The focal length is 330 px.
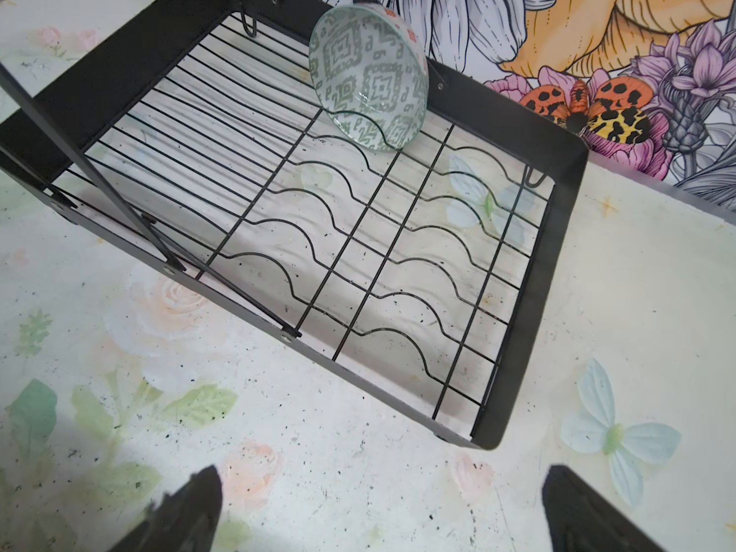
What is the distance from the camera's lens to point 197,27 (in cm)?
36.2

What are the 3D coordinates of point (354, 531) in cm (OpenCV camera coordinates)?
(-1.0, 18.0, 23.8)

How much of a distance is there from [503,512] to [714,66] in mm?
436

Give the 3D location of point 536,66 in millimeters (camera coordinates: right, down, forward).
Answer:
(192, -221, 380)

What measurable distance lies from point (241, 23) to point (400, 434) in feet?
1.434

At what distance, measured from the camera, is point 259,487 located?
0.244 meters

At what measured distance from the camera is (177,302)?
0.951ft

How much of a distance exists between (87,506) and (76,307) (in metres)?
0.142

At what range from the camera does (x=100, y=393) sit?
259mm

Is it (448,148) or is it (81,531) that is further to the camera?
(448,148)

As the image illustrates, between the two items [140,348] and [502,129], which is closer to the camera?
[140,348]

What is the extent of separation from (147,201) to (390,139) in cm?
23.3

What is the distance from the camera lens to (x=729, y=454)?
0.922ft

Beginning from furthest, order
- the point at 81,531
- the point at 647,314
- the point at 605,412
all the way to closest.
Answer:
the point at 647,314, the point at 605,412, the point at 81,531

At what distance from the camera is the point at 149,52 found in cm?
32.9

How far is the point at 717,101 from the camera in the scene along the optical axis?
0.334 m

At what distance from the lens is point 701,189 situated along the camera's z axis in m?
0.409
